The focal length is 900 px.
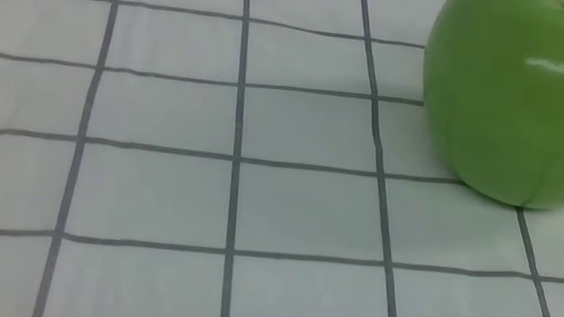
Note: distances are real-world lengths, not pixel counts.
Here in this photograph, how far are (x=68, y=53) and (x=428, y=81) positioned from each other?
121 millimetres

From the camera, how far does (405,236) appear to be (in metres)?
0.274

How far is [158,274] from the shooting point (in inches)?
9.83

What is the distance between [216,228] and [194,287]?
24 millimetres

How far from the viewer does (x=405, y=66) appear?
34.2 centimetres

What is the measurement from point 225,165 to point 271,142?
0.066 ft

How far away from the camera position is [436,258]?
269 millimetres

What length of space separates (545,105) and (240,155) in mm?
96

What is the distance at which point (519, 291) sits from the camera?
10.37 inches

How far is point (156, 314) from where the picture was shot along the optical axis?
0.784 ft

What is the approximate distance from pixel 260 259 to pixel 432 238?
5.6cm

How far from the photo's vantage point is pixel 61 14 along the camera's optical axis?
0.331 metres

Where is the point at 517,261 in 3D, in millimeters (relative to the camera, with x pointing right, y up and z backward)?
(73, -32, -273)

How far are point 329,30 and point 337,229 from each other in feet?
0.345

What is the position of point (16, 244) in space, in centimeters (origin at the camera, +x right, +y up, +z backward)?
(-7.1, -2.4, -25.1)

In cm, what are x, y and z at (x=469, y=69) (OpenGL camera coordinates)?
(5.5, 2.6, -26.4)

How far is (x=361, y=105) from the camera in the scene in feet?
1.048

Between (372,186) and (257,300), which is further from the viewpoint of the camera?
(372,186)

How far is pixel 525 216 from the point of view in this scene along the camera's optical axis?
0.950ft
